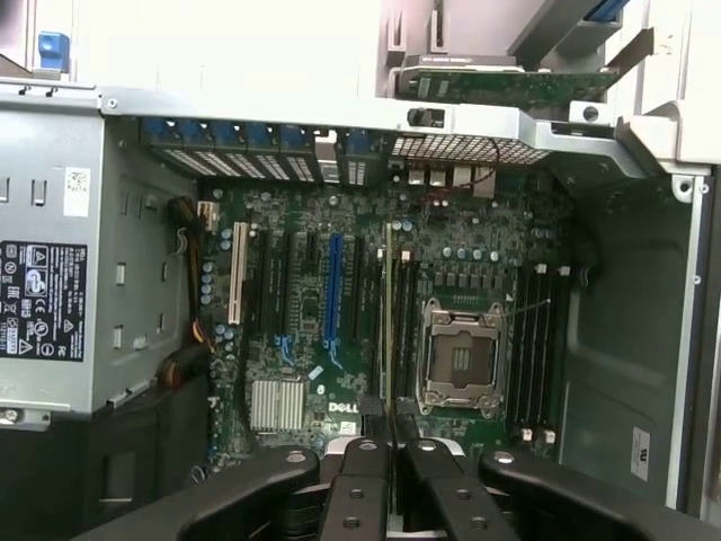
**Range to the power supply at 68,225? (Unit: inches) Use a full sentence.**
The power supply at 68,225 appears at a camera distance of 9.4 inches.

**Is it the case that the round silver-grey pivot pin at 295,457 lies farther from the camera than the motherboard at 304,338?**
no

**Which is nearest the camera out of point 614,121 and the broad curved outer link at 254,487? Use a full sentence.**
Of the two, point 614,121 and the broad curved outer link at 254,487, the one nearest the camera is the broad curved outer link at 254,487.

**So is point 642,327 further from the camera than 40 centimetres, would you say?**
no

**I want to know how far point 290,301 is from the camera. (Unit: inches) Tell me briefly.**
The range from the camera to point 290,301 is 15.2 inches.

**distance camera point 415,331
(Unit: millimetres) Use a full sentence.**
From where the picture was taken, point 415,331 is about 388 millimetres away.

